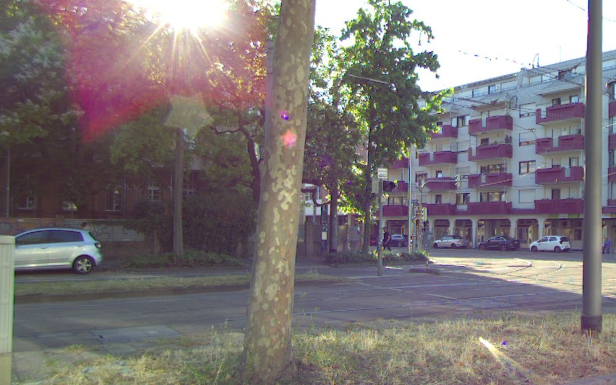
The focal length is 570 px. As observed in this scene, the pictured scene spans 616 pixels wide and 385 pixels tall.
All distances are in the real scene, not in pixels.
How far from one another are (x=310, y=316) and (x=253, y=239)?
215 inches

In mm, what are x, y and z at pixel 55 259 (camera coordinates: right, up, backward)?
(-8433, -2221, -20548)

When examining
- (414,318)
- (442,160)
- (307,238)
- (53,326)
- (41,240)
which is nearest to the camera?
(414,318)

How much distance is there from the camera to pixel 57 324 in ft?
30.8

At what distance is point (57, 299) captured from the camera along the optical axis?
1240 centimetres

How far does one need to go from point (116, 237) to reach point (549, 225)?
4419cm

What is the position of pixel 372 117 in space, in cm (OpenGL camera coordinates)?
(319, 353, -2783)

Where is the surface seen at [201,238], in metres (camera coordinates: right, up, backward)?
(-5.02, -2.18, -28.35)

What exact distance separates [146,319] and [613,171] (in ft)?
152

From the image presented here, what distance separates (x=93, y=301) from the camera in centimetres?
1216

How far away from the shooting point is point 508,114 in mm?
55627

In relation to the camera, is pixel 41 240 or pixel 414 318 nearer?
pixel 414 318

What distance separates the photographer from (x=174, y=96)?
19396 millimetres

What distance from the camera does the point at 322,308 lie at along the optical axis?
35.0 feet

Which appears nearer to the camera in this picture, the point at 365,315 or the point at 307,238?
the point at 365,315

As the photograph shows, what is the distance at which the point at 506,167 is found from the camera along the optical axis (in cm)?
5562

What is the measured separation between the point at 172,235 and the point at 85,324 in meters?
14.4

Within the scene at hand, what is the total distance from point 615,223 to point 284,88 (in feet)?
181

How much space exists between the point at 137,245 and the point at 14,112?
285 inches

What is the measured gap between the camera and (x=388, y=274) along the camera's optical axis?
705 inches

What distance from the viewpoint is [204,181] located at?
4422 cm

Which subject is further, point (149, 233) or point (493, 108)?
point (493, 108)

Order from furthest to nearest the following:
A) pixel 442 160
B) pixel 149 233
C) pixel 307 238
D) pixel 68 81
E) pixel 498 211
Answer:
pixel 442 160, pixel 498 211, pixel 307 238, pixel 149 233, pixel 68 81
